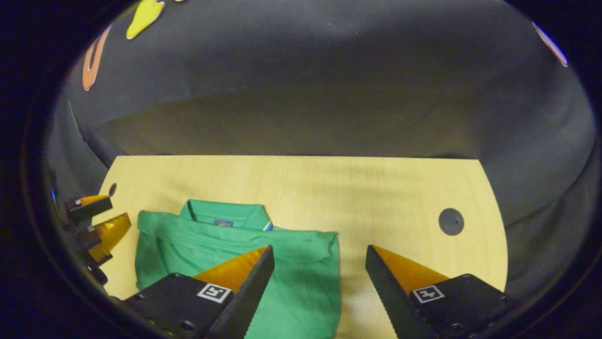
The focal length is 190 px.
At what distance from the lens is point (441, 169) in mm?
287

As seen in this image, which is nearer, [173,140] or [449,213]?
[449,213]

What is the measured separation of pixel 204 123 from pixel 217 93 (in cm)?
8.5

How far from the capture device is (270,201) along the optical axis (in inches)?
11.50

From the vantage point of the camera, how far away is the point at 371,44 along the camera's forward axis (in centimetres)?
12.9

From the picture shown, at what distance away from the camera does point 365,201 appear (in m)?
0.272

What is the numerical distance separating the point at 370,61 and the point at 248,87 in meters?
0.145

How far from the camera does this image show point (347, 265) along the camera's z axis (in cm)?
21.3

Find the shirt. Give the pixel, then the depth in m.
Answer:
(295, 288), 0.195 m

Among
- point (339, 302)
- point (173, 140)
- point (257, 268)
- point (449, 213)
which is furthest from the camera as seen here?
point (173, 140)

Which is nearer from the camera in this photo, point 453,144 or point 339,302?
point 339,302

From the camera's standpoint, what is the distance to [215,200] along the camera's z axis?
0.300m

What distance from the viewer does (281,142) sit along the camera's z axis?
0.308 m

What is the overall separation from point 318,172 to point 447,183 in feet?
0.813

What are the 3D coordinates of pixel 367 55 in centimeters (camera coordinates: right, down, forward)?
(6.2, -12.8, 14.2)

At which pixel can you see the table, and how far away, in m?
(353,199), 0.278 m

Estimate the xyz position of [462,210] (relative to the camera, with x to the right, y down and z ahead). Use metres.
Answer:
(0.281, 0.084, 0.225)

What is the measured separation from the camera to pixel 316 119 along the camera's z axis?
24.7 centimetres

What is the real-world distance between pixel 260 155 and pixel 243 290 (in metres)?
0.300
